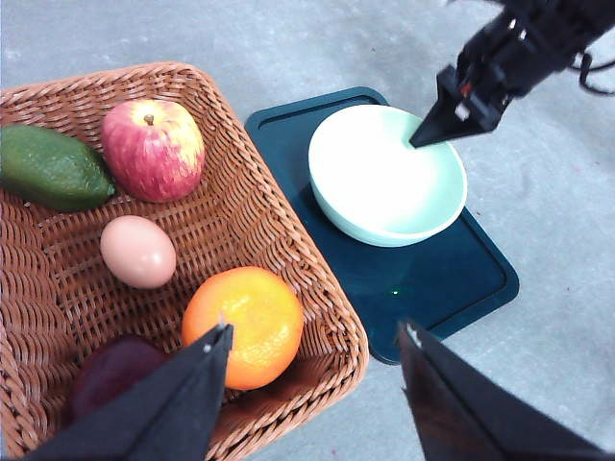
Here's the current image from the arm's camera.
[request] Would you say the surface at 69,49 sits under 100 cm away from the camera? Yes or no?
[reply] Yes.
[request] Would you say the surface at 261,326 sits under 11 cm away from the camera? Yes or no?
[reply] No.
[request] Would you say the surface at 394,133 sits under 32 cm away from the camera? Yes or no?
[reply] No.
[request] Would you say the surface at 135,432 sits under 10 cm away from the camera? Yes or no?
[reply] Yes.
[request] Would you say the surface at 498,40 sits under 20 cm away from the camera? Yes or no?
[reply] No.
